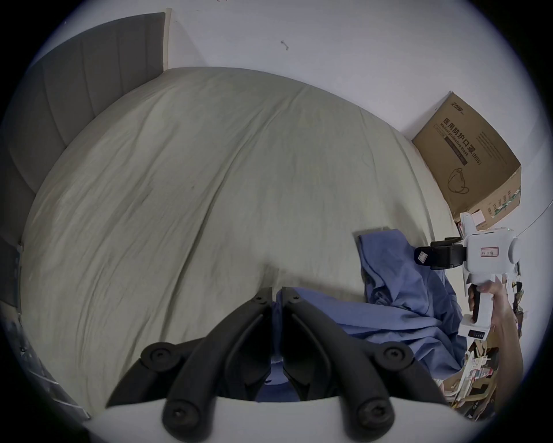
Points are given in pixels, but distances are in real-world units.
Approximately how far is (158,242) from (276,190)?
0.540 feet

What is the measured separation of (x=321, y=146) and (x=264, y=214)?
21.5cm

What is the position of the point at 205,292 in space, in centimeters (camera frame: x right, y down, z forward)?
(-7.1, 7.0, 14.4)

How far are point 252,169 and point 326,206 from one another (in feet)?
0.403

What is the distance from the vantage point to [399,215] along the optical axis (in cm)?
28.6

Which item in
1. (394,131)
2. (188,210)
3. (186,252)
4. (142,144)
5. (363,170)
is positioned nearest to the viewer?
(186,252)

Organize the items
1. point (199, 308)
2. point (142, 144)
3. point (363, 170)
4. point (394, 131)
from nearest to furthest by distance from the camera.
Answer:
point (199, 308) < point (142, 144) < point (363, 170) < point (394, 131)

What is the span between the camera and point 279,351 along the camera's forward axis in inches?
3.45

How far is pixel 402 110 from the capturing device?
1.997 ft

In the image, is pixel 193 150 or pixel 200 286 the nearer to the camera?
pixel 200 286

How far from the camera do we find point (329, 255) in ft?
0.653

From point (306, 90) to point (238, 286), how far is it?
0.704m

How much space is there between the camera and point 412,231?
0.913 ft

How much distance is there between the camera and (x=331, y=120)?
1.332 ft

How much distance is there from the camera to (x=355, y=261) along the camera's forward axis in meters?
0.205

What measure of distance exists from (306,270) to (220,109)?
1.200ft

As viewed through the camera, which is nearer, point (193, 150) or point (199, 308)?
point (199, 308)

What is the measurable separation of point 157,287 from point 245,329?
4.99 inches

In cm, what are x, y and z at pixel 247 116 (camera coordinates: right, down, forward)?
(-6.3, -23.0, 30.4)

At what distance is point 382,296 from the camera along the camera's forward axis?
0.183m

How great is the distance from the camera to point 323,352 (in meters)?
0.050

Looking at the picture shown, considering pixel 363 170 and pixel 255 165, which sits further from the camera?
pixel 363 170

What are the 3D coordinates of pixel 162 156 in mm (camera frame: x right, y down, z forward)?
(-179, -104, 203)
